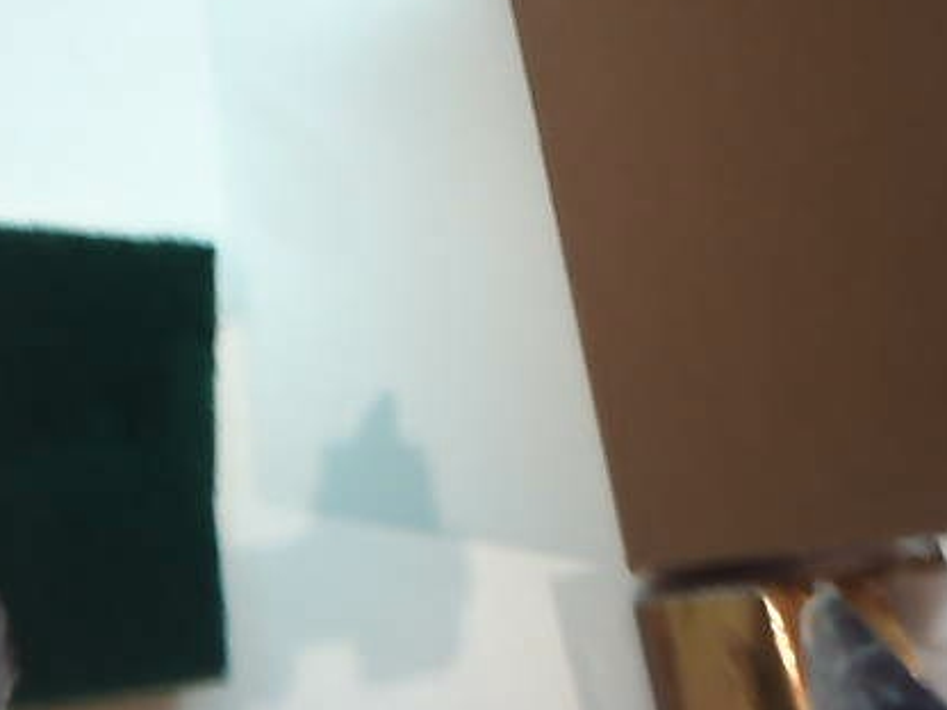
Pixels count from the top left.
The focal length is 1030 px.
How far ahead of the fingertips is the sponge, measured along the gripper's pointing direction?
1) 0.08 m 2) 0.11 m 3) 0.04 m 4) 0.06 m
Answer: 2) 0.11 m
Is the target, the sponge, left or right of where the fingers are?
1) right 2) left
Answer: 2) left
